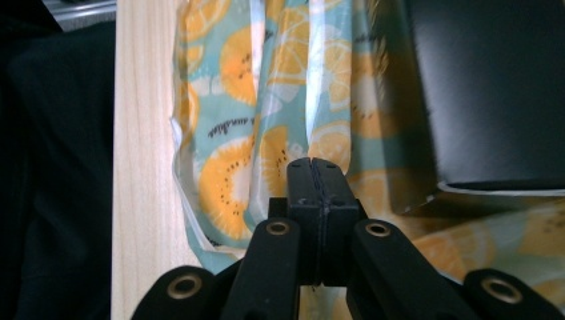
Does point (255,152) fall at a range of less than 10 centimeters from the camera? nope
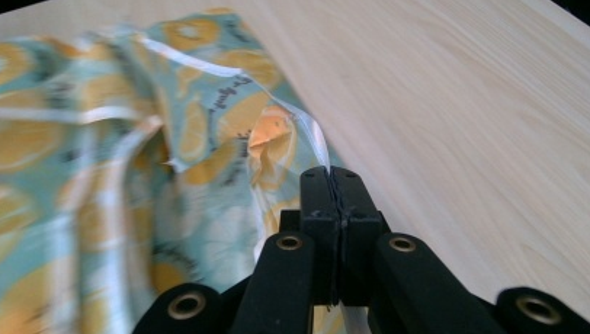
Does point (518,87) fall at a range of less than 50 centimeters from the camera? yep
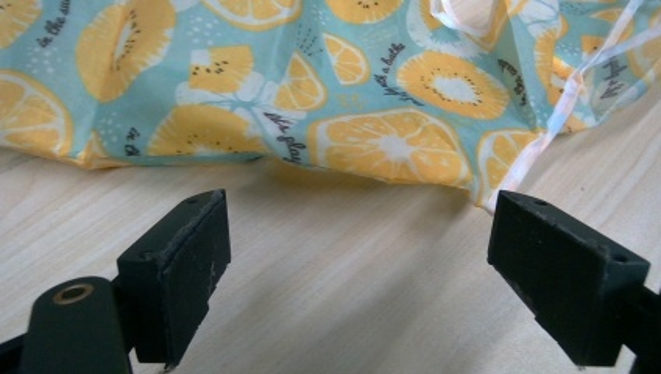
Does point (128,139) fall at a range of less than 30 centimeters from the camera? yep
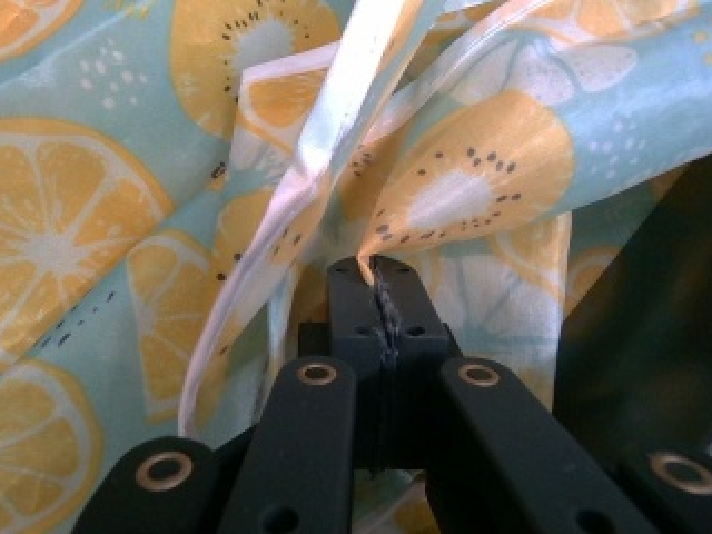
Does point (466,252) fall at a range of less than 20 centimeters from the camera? yep
